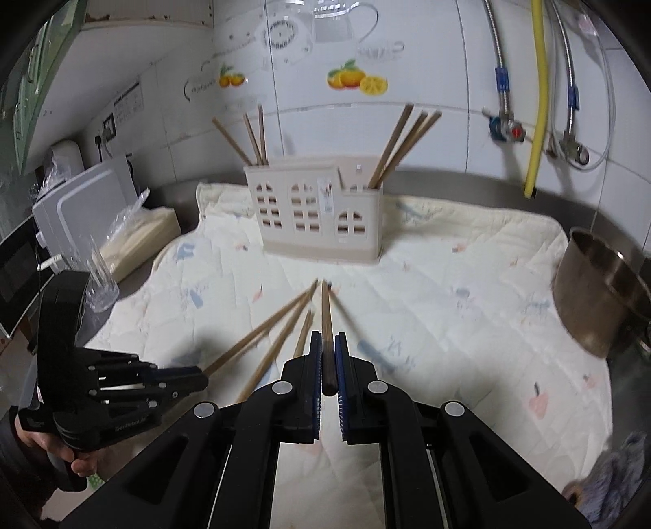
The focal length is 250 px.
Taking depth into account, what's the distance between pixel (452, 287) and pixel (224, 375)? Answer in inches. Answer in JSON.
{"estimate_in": 11.3}
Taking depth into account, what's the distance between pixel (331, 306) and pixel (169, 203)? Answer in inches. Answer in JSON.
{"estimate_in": 21.8}
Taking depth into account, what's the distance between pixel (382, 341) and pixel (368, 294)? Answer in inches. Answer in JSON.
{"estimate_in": 2.9}
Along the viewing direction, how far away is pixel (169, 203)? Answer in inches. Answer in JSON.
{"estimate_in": 22.0}
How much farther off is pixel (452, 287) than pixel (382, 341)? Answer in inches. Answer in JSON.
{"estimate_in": 2.1}
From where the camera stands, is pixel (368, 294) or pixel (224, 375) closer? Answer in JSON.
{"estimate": "pixel (224, 375)"}
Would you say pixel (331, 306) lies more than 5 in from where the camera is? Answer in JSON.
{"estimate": true}
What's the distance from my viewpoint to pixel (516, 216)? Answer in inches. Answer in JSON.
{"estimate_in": 12.8}
